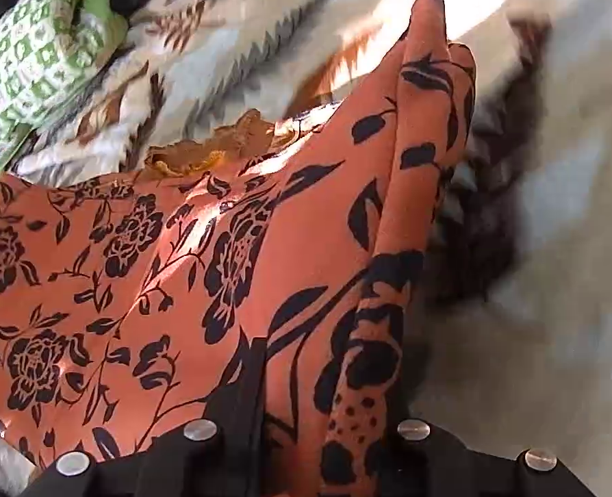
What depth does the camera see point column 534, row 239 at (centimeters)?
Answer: 19.7
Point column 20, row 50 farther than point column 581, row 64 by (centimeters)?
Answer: 28.8
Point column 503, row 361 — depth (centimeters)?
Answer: 18.5
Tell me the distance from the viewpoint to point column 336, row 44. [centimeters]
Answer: 33.0
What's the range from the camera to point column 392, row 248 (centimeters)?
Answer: 9.0
